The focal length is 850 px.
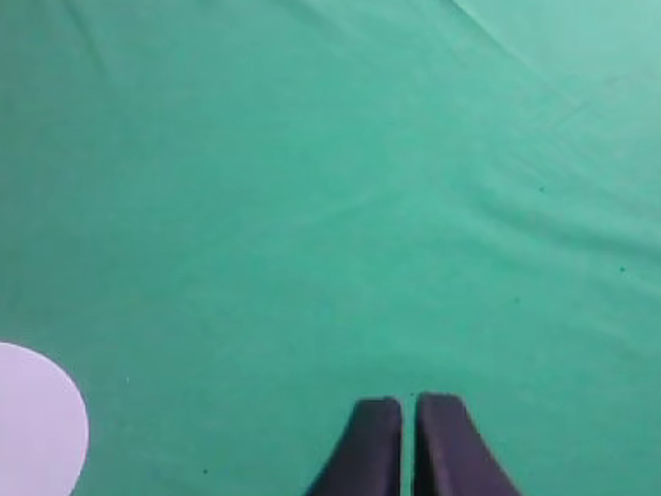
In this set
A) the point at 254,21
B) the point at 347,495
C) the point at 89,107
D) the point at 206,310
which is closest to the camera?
the point at 347,495

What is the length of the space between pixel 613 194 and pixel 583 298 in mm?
70

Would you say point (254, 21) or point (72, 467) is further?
point (254, 21)

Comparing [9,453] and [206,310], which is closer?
[9,453]

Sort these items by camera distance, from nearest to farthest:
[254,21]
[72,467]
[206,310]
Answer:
[72,467], [206,310], [254,21]

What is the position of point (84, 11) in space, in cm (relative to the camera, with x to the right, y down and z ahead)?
(-16.6, -16.1, 59.8)

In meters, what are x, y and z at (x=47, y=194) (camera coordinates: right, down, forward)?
(-0.152, -0.029, 0.480)

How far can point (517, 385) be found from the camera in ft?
1.184

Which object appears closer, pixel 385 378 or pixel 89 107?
pixel 385 378

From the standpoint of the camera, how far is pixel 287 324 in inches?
15.72

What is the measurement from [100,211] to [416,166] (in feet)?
0.557

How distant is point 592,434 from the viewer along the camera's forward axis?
0.342 meters

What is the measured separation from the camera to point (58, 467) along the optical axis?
0.365 m

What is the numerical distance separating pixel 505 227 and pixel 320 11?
0.733ft

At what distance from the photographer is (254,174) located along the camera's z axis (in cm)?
46.9

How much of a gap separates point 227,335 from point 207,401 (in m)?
0.035

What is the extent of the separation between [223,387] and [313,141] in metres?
0.160

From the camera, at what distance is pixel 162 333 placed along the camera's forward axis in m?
0.407

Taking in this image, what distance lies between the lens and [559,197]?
1.403ft

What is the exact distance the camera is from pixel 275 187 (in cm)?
46.1

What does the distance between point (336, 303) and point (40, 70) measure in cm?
27.7

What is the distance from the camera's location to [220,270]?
0.427 m

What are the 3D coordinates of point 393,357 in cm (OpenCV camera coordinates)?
(2.8, 4.9, 37.9)
